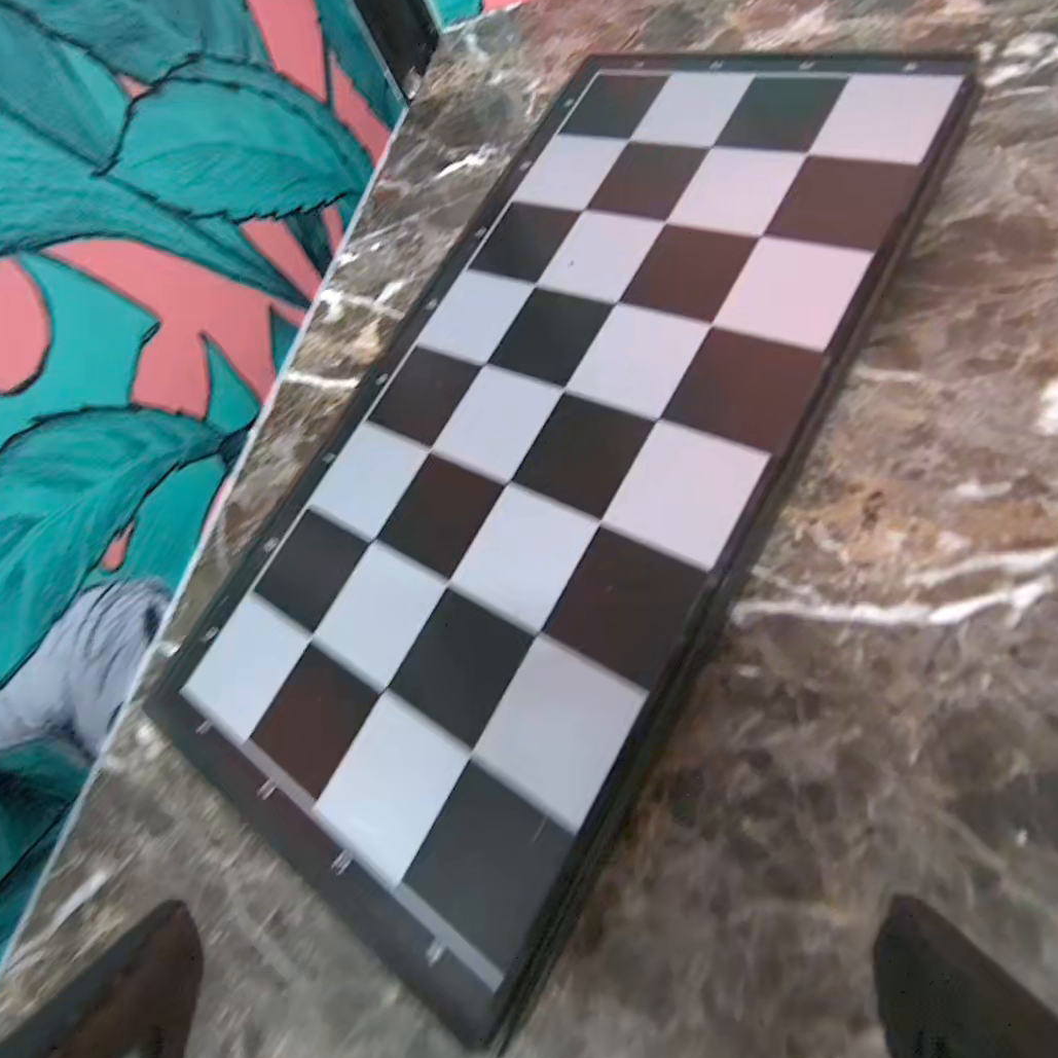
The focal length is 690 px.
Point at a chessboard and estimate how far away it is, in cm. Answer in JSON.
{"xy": [569, 455], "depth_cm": 19.7}
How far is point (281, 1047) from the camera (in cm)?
18.4
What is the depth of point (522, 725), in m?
0.169
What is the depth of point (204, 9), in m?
0.328
